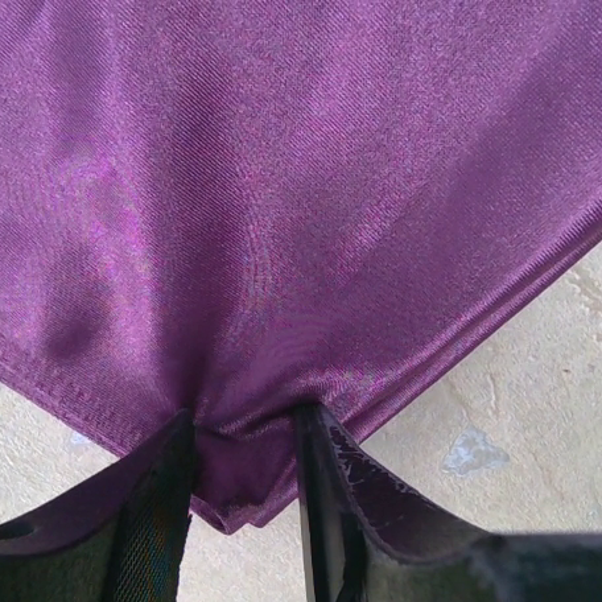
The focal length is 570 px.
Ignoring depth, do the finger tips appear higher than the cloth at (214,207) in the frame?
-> no
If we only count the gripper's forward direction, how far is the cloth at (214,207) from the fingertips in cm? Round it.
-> 2 cm
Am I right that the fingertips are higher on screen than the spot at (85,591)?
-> yes
